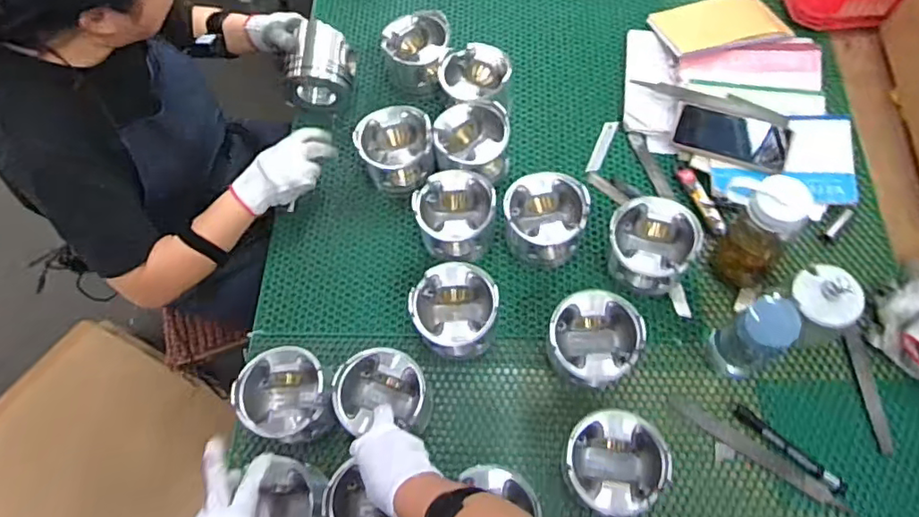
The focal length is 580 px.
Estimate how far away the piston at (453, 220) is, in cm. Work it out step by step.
Endpoints: (455, 169), (455, 261)
True size ≈ 13.2 cm
Apparent size = 261 - 169 = 92 px
Depth = focal length · true size / apparent size = 580 · 13.2 / 92 = 83.2 cm
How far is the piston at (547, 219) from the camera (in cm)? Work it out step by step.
Endpoints: (547, 171), (547, 267)
True size ≈ 13.6 cm
Apparent size = 267 - 171 = 96 px
Depth = focal length · true size / apparent size = 580 · 13.6 / 96 = 82.2 cm
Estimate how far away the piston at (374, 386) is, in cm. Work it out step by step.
Endpoints: (331, 395), (427, 395)
True size ≈ 12.4 cm
Apparent size = 427 - 331 = 96 px
Depth = focal length · true size / apparent size = 580 · 12.4 / 96 = 74.9 cm
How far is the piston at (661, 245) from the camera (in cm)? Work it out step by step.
Endpoints: (655, 196), (655, 296)
True size ≈ 13.5 cm
Apparent size = 296 - 196 = 100 px
Depth = focal length · true size / apparent size = 580 · 13.5 / 100 = 78.3 cm
